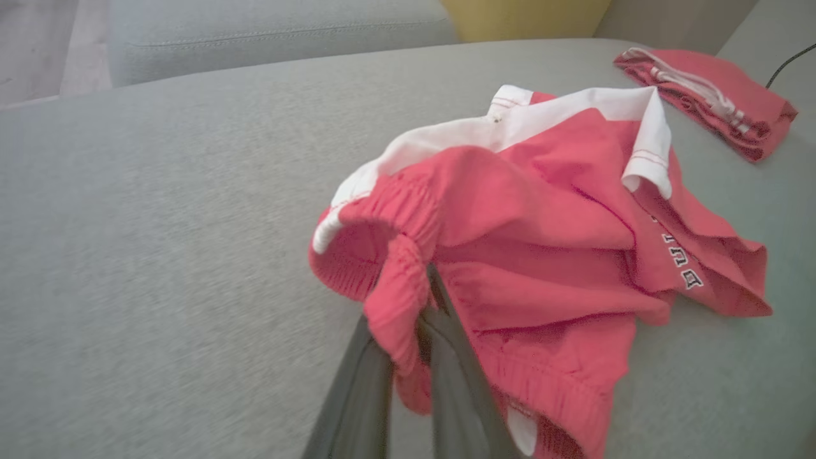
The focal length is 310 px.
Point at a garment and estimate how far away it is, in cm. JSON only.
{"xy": [528, 195], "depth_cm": 12.3}
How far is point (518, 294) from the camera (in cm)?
12.0
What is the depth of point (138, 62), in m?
0.382
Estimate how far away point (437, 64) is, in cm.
32.6
